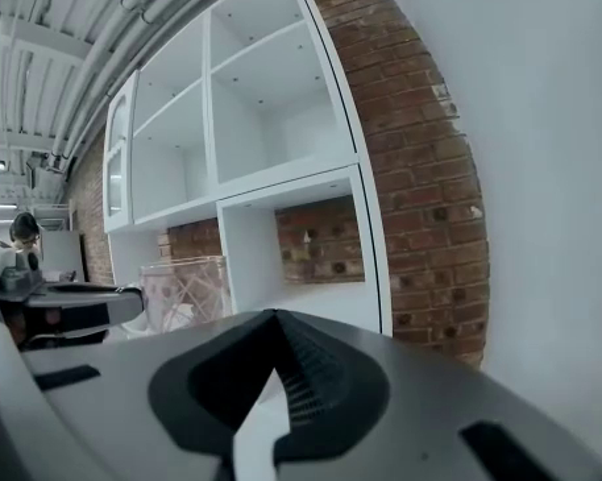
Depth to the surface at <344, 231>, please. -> ~60.9 cm
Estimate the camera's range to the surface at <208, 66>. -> ~35.2 cm
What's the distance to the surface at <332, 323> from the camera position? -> ~10.0 cm
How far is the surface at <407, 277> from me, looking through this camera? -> ~56.2 cm
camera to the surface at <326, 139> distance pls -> ~52.1 cm
